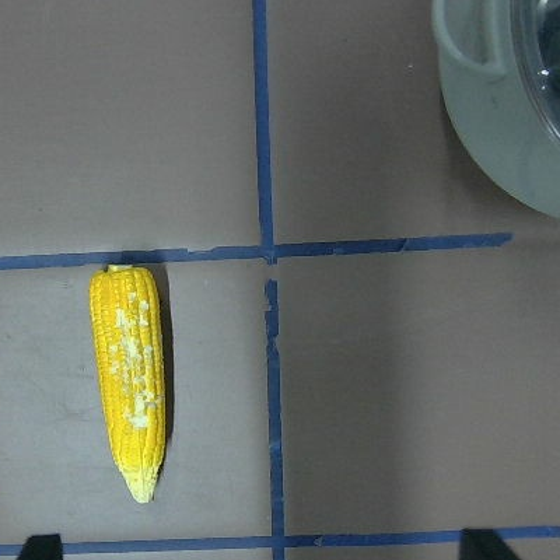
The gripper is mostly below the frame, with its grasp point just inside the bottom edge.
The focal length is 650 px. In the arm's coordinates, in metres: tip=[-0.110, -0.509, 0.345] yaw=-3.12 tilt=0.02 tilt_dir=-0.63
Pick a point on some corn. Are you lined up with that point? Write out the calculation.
Corn: pixel (125, 315)
Spot straight below the gripper: (232, 343)
Error right in the picture ~ -0.076 m
Error up in the picture ~ 0.028 m
Picture right, in the arm's axes = (cos(yaw), sin(yaw)) = (cos(-3.12), sin(-3.12)) = (-1.000, -0.022)
Picture up, in the arm's axes = (-sin(yaw), cos(yaw)) = (0.022, -1.000)
Move = error right * picture right + error up * picture up = -0.076 * (-1.000, -0.022) + 0.028 * (0.022, -1.000) = (0.077, -0.026) m
Target = tip + move = (-0.110, -0.509) + (0.077, -0.026) = (-0.033, -0.535) m
Distance to move = sqrt(0.077**2 + (-0.026)**2) = 0.081 m
Lined up (within 0.02 m)? 0.081 >= 0.02, so no
